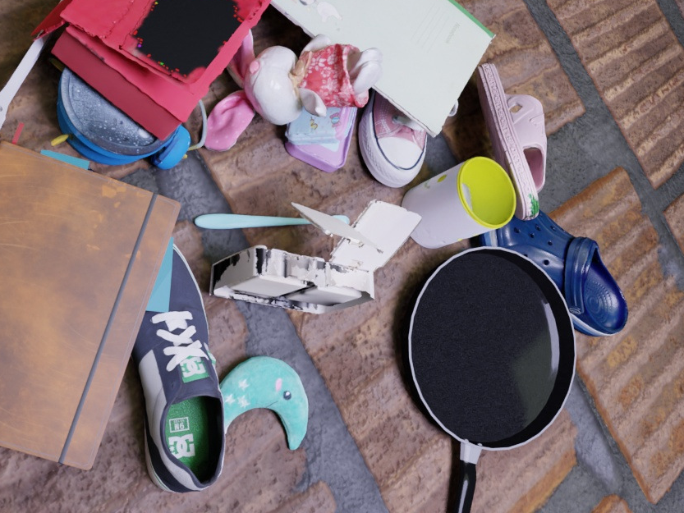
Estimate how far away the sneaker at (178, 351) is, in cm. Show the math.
Edges: (170, 241), (201, 490)
Real size across the view ≈ 22.4 cm
Size in pixels = √((201 - 170)² + (490 - 241)²) = 251 px
Focal length ≈ 750 px
Distance = focal length · real size / size in pixels = 750 · 22.4 / 251 = 66.9 cm
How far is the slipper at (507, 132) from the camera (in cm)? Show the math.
Edges: (481, 65), (531, 219)
Real size across the view ≈ 19.8 cm
Size in pixels = √((531 - 481)² + (219 - 65)²) = 162 px
Distance = focal length · real size / size in pixels = 750 · 19.8 / 162 = 91.7 cm
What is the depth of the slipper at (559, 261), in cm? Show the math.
Edges: (511, 219), (626, 321)
Real size across the view ≈ 19.3 cm
Size in pixels = √((626 - 511)² + (321 - 219)²) = 154 px
Distance = focal length · real size / size in pixels = 750 · 19.3 / 154 = 94.0 cm
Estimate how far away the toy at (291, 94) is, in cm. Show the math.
Edges: (207, 116), (382, 60)
Real size across the view ≈ 18.8 cm
Size in pixels = √((382 - 207)² + (116 - 60)²) = 184 px
Distance = focal length · real size / size in pixels = 750 · 18.8 / 184 = 76.6 cm
